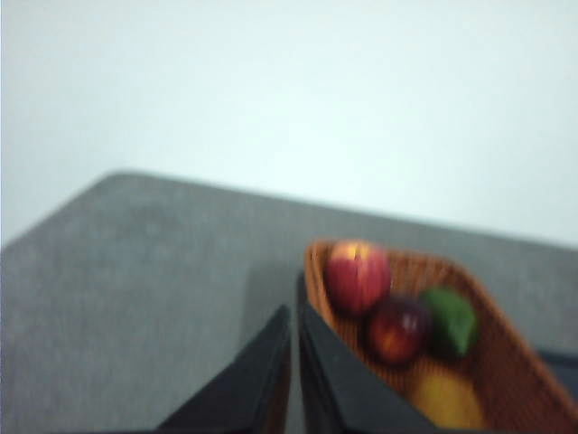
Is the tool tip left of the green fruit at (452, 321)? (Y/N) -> Y
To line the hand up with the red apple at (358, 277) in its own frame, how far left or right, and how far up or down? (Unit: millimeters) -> right by 61, down by 128
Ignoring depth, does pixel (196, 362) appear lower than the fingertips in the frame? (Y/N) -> Y
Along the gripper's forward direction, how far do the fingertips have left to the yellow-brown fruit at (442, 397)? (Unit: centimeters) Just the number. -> 12.5
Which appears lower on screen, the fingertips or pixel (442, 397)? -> pixel (442, 397)
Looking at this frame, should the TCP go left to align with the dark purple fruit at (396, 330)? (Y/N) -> N
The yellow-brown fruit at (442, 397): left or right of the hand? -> right
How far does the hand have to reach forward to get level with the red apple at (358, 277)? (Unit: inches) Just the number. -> 10.1
